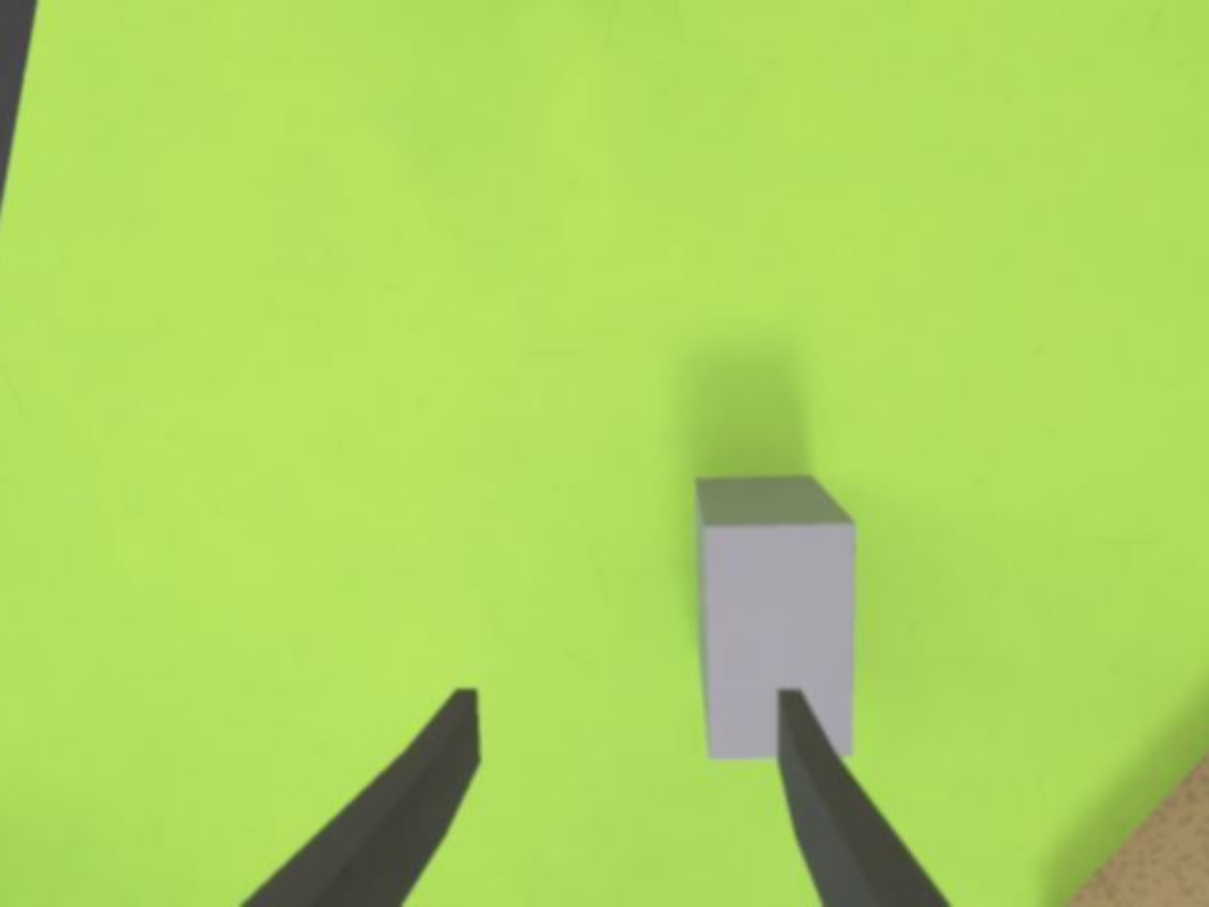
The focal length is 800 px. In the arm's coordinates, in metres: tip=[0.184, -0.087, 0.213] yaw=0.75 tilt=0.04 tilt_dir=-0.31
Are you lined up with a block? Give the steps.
Block: at (773, 609)
Going straight down, the gripper lands at: (645, 524)
Offset right in the image ≈ 0.037 m
Offset up in the image ≈ -0.009 m
Image right, in the arm's axes = (cos(yaw), sin(yaw)) = (cos(0.75), sin(0.75)) = (0.732, 0.682)
Image up, in the arm's axes = (-sin(yaw), cos(yaw)) = (-0.682, 0.732)
Move = offset right · image right + offset up · image up = 0.037 · (0.732, 0.682) + (-0.009) · (-0.682, 0.732) = (0.033, 0.019) m
Goal = tip + move = (0.184, -0.087) + (0.033, 0.019) = (0.217, -0.068) m
Length of the move = √(0.033² + 0.019²) = 0.038 m
Lined up (within 0.02 m)? 0.038 ≥ 0.02, so no
